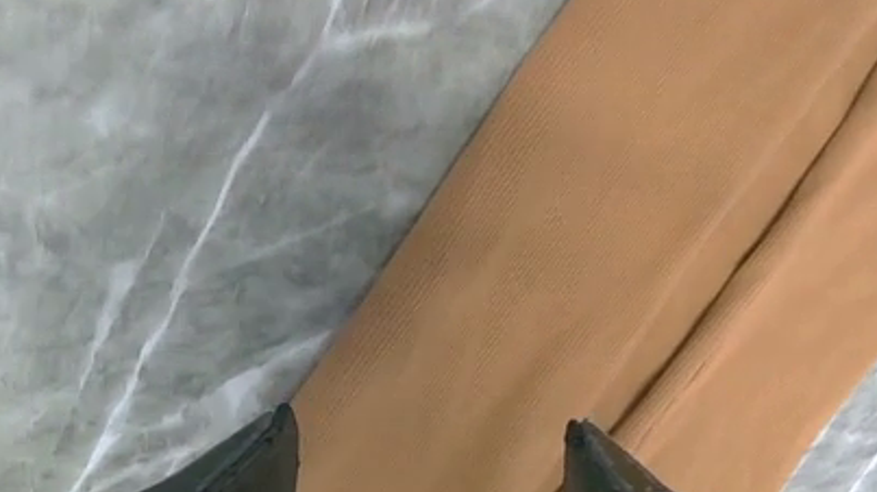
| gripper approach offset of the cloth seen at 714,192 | 0.127 m. |
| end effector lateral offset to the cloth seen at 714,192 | 0.085 m right. |
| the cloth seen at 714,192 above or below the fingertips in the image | Above. |
